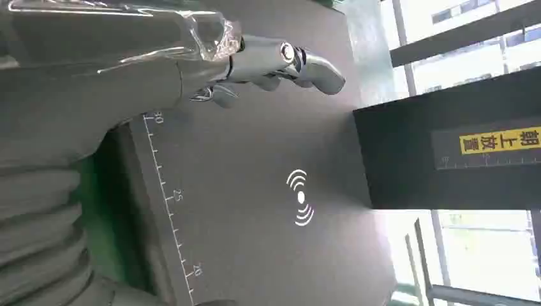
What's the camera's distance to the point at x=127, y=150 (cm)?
14.1
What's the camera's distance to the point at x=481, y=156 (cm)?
27.7
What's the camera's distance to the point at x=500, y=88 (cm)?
25.9
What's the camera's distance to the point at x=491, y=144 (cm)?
27.0
